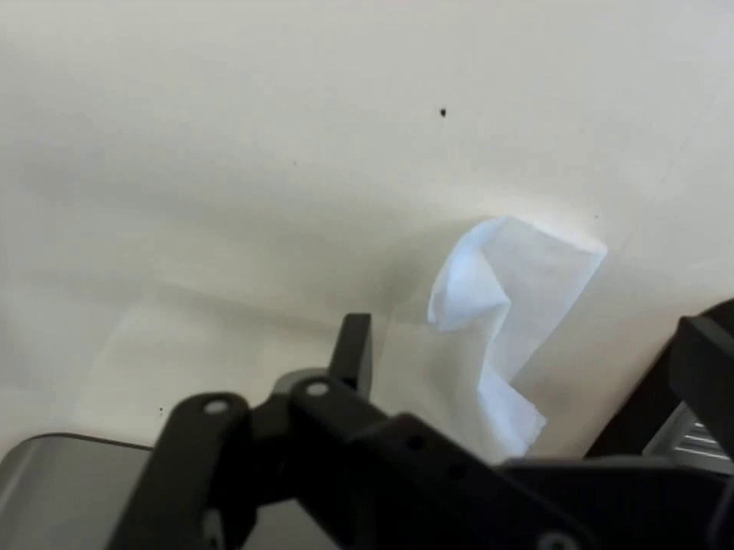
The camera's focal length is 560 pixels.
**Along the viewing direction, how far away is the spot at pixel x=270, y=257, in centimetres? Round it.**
Approx. 30 cm.

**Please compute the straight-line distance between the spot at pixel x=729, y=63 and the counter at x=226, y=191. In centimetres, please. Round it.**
Approx. 25 cm.

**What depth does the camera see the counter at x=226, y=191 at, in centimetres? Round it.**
Approx. 28 cm.

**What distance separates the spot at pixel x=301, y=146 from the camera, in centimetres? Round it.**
Approx. 27 cm.

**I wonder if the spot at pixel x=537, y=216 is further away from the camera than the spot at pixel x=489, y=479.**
Yes.

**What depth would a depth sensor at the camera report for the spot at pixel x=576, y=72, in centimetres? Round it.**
Approx. 25 cm.

